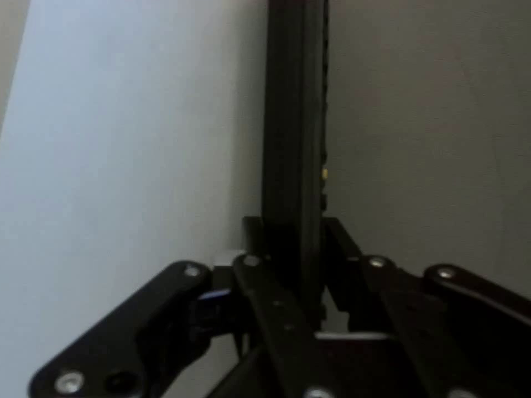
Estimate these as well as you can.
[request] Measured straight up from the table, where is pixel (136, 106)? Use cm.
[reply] 0.0 centimeters
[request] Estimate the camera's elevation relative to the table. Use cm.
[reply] 19.5 centimeters
